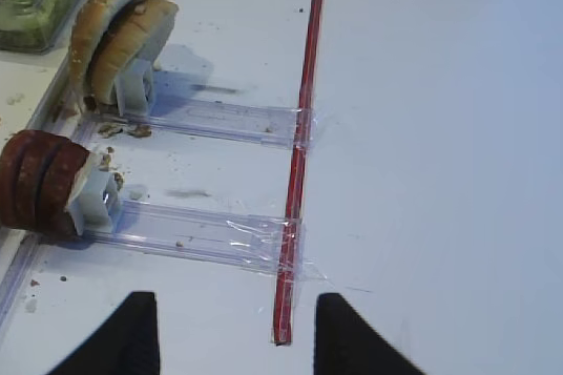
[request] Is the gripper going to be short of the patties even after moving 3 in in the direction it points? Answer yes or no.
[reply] yes
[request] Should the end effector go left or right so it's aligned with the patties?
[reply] left
